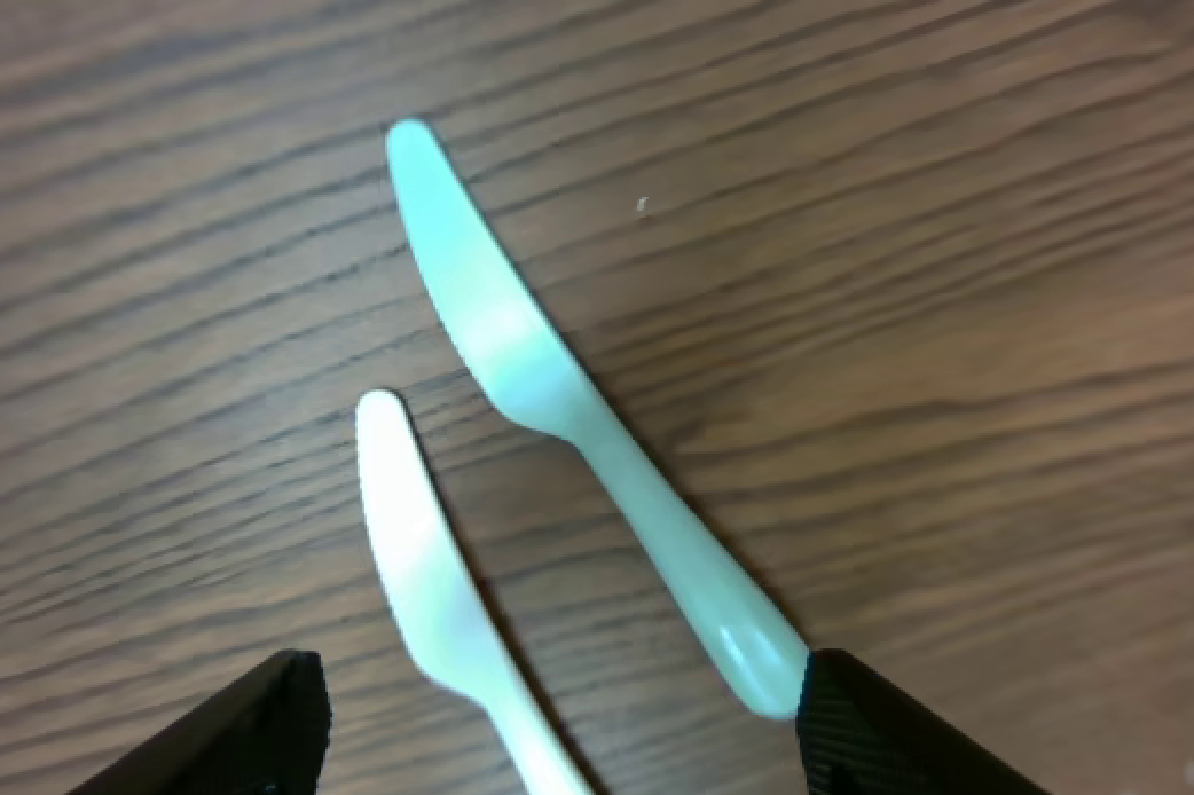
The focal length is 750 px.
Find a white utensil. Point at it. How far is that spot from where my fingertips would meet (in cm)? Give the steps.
Where the fingertips would meet: at (550, 682), depth: about 9.5 cm
White utensil: at (450, 633), depth: about 18.3 cm
Ahead = object depth - fingertip depth = 18.3 - 9.5 = 8.8 cm
Right of the fingertips: about -2.5 cm
Down from the fingertips: about 2.0 cm
Distance = sqrt(ahead^2 + right^2 + down^2) = sqrt(8.8^2 + (-2.5)^2 + 2.0^2) = 9.4 cm
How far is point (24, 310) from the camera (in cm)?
16.8
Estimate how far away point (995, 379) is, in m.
0.18
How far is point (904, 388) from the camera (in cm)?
18.4
